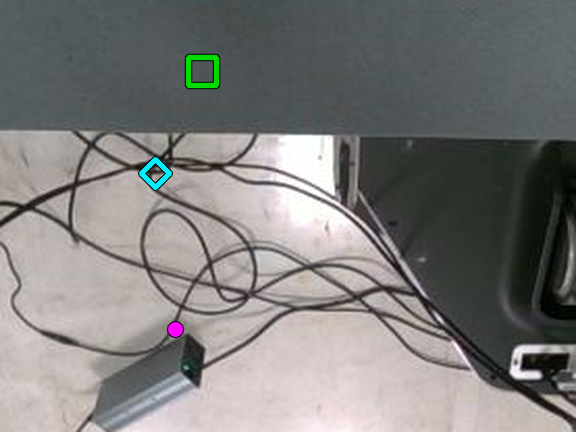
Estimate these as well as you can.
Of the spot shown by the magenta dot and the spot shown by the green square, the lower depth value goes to the spot shown by the green square.
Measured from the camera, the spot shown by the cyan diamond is 1.27 metres away.
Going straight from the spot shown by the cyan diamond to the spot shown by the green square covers 1.08 metres.
